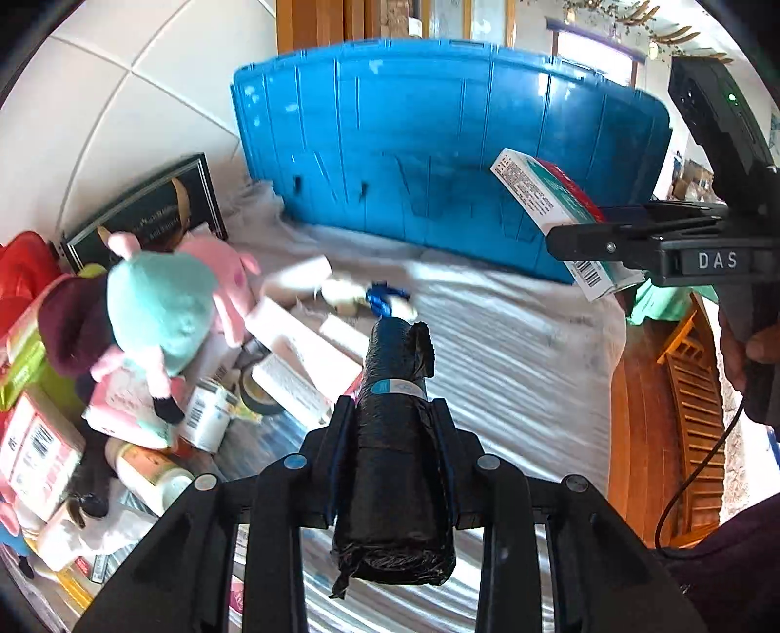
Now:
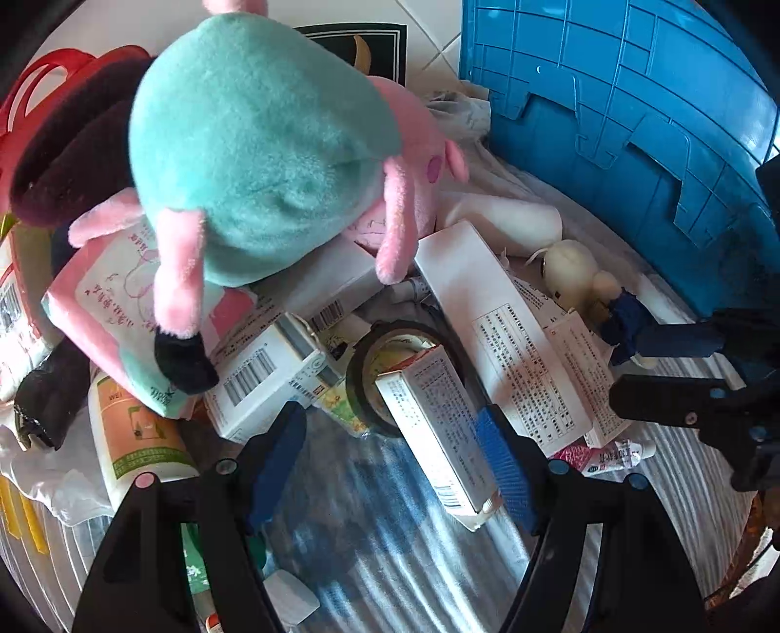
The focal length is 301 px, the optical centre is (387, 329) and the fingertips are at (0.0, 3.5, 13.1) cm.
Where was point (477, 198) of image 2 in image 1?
[273, 275]
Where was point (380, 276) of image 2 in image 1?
[231, 345]
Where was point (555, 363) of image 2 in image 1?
[336, 352]
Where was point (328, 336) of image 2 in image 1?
[225, 383]
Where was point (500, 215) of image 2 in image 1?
[287, 280]
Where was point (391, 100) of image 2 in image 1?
[205, 256]
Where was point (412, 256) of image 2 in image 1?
[244, 329]
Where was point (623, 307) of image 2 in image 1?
[372, 297]
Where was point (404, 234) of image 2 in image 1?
[233, 324]
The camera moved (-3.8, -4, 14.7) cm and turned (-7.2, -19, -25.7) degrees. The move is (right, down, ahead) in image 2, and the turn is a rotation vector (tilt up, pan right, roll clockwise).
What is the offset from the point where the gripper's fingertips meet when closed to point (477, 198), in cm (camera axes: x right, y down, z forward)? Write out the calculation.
Match in image 1: (273, 275)
Lens distortion: too large to triangulate
Estimated depth ≈ 18.9 cm
Right of the camera ≈ 6.3 cm
Down from the camera ≈ -9.1 cm
Offset = (right, down, depth) - fingertips = (6.3, -9.1, 18.9) - (0.0, 3.5, 13.1) = (6.3, -12.6, 5.8) cm
If I closed now, would that point be between the fingertips? no
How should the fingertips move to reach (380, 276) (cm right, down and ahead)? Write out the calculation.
Match in image 1: (231, 345)
Lens distortion: too large to triangulate
Estimated depth ≈ 11.5 cm
Right of the camera = (x - centre x) * depth / focal length = (380 - 387) * 11.5 / 301 = -0.3 cm
Down from the camera = (y - centre y) * depth / focal length = (276 - 329) * 11.5 / 301 = -2.0 cm
Offset = (right, down, depth) - fingertips = (-0.3, -2.0, 11.5) - (0.0, 3.5, 13.1) = (-0.3, -5.5, -1.6) cm
If I closed now, would that point be between the fingertips? no
